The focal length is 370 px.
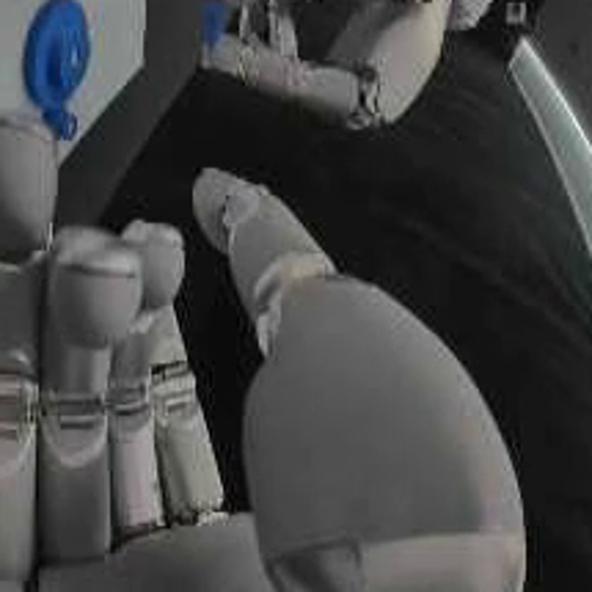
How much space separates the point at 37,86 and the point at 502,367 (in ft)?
3.471

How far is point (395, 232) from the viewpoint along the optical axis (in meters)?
0.999

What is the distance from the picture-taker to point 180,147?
879 mm

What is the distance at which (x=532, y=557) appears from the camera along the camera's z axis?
682 mm

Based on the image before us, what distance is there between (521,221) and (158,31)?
4.513 feet

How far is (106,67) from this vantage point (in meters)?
0.269

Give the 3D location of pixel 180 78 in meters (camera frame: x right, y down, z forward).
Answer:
(-0.159, -0.254, 0.488)

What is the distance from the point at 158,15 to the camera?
356 millimetres

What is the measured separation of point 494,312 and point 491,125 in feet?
3.157

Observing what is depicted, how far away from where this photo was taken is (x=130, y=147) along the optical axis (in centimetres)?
39.8

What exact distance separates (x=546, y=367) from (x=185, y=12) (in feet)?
3.771

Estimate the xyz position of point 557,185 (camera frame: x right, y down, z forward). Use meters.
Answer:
(1.320, -0.433, 1.627)

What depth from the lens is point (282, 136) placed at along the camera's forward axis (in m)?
1.013

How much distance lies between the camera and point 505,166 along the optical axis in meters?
1.452

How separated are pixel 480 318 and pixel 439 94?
0.927 meters

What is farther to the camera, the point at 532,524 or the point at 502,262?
the point at 502,262

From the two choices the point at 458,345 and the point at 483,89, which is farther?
the point at 483,89

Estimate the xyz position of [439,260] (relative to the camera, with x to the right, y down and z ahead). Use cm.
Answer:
(40.1, -8.0, 101.8)

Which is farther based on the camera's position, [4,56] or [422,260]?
[422,260]

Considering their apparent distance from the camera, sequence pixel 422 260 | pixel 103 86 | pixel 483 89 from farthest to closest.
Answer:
1. pixel 483 89
2. pixel 422 260
3. pixel 103 86

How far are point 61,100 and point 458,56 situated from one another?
7.290 ft

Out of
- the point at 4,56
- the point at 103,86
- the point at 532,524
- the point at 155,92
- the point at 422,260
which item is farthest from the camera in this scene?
the point at 422,260

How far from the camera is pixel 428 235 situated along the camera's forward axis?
1.045 metres
